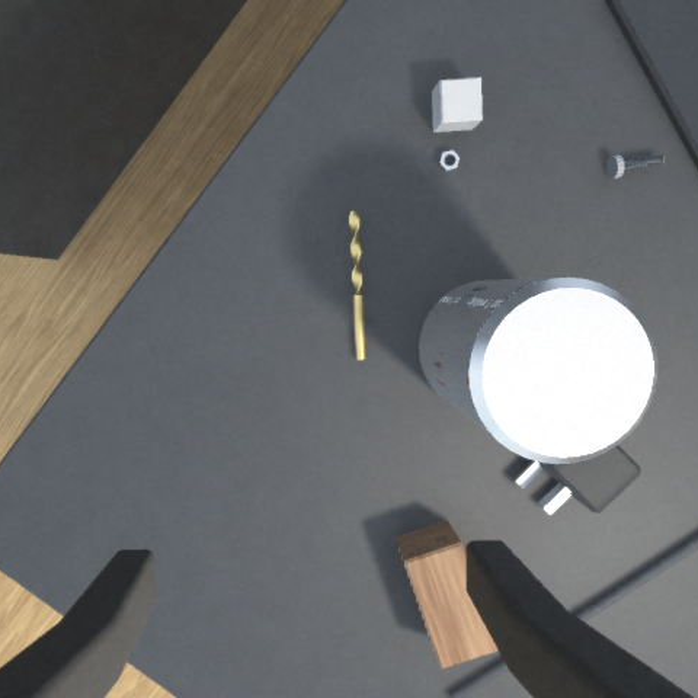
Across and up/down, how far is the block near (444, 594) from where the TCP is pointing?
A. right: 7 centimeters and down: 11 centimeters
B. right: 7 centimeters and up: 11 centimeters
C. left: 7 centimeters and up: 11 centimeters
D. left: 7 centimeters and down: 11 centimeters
A

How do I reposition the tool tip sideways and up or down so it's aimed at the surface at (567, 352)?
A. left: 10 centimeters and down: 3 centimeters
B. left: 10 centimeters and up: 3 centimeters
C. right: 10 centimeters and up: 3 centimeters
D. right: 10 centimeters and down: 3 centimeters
C

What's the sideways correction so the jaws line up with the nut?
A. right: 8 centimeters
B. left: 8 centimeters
A

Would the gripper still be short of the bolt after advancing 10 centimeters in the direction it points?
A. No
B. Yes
B

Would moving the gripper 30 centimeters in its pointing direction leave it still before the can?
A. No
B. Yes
A

